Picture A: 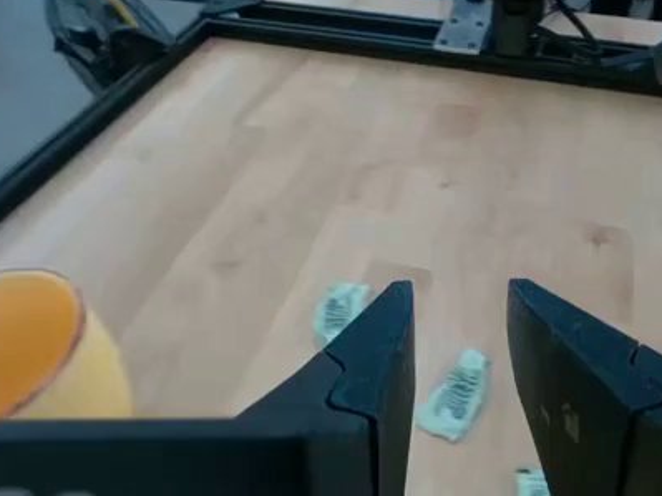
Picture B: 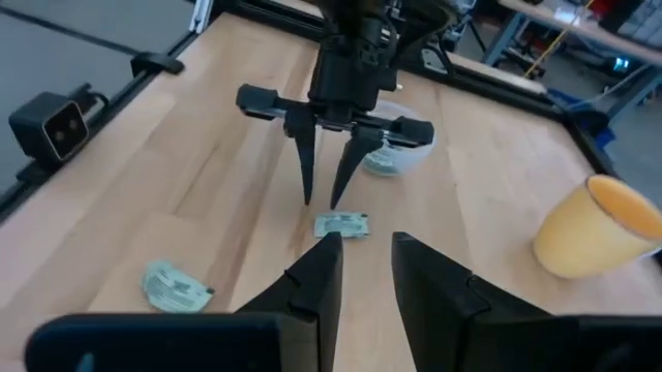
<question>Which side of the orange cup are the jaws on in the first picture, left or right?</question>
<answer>right</answer>
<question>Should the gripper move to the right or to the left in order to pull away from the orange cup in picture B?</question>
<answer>left</answer>
